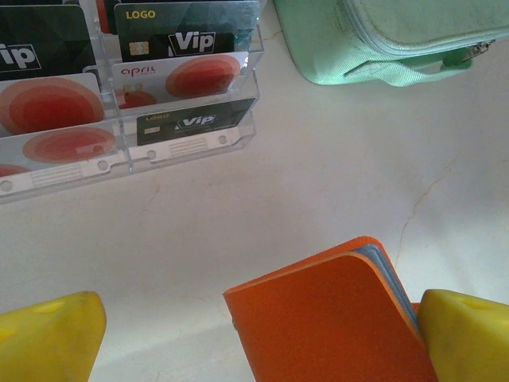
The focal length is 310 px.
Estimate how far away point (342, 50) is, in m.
0.26
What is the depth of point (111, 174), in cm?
23.8
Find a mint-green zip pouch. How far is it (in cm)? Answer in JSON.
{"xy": [382, 40], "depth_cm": 23.3}
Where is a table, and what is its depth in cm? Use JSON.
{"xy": [278, 199], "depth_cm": 29.3}
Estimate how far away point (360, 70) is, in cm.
28.1
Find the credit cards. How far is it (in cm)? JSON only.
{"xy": [187, 59], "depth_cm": 19.1}
